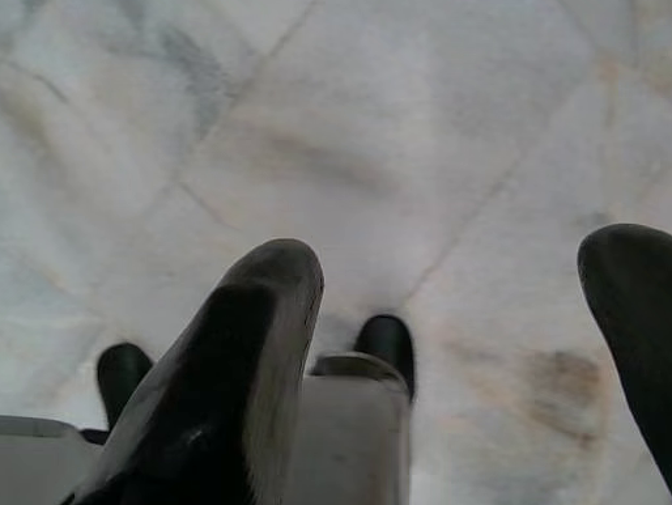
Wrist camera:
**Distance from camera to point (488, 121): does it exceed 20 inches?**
yes

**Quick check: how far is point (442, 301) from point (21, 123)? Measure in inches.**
approximately 22.3 inches

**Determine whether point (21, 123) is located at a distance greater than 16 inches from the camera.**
yes

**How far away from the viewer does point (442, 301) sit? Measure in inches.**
approximately 24.4 inches

